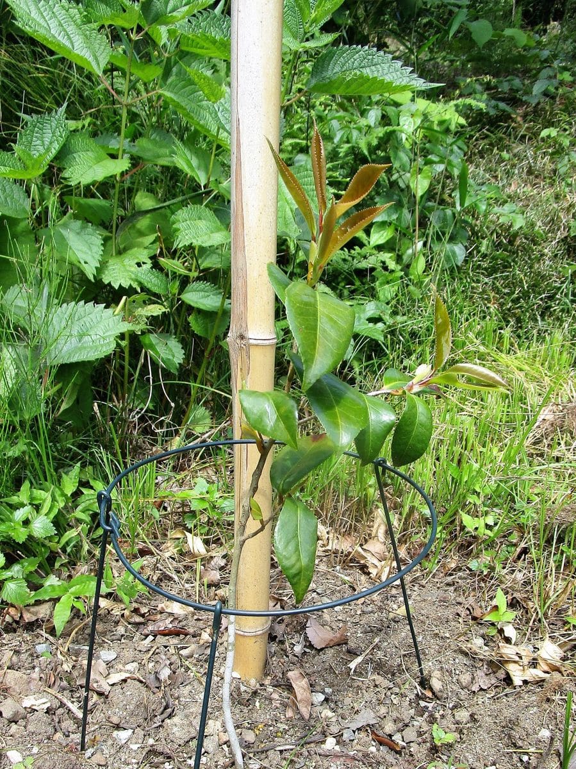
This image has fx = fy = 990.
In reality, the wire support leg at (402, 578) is 0.3 cm wide.
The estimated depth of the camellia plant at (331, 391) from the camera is 76.2 cm.
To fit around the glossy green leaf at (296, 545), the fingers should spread 3.4 cm.
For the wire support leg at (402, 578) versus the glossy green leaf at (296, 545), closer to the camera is the glossy green leaf.
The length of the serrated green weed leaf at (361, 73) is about 12.0 cm.
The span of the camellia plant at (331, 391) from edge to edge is 20.1 cm.
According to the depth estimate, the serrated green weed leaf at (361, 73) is 95.4 cm from the camera.
